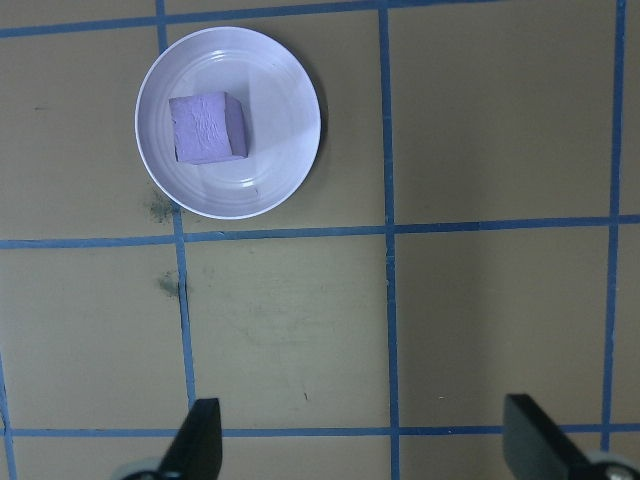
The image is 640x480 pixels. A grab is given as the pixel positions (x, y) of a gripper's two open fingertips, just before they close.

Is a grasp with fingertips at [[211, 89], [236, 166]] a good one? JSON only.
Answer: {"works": true}

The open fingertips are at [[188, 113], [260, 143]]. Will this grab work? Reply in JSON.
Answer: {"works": false, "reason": "finger_hits_object"}

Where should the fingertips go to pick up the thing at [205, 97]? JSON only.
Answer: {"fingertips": [[193, 169], [236, 94]]}

